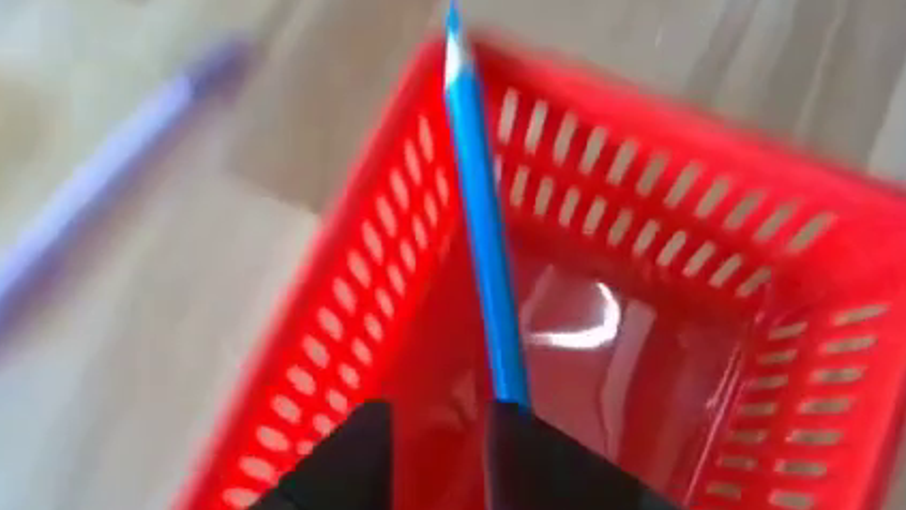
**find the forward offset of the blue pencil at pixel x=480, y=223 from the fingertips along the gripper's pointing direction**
0.049 m

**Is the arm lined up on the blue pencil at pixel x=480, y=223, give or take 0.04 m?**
Yes

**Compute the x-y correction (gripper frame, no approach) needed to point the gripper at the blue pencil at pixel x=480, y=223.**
0.010 m right, then 0.023 m up

